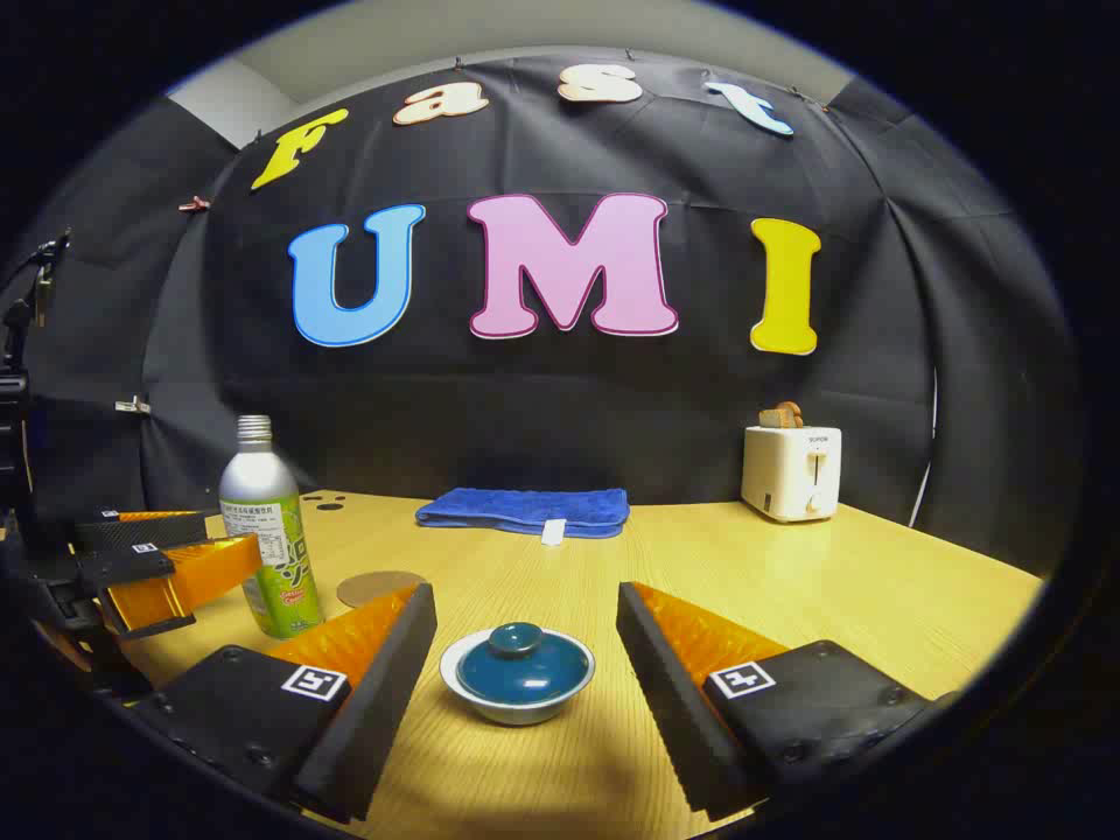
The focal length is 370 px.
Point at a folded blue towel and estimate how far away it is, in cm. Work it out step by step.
Pixel: (524, 511)
Edges: (415, 513), (629, 513)
Size in pixels = 629 - 415 = 214 px
Physical size: about 36.4 cm
Distance = focal length * physical size / size in pixels = 370 * 36.4 / 214 = 62.9 cm
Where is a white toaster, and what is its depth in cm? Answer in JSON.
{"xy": [791, 470], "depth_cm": 47.1}
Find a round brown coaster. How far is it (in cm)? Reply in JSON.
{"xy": [377, 586], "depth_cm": 33.7}
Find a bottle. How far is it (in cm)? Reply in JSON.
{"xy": [272, 530], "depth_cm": 18.6}
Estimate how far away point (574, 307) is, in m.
0.622
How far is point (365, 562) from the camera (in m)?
0.407
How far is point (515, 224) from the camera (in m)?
0.587
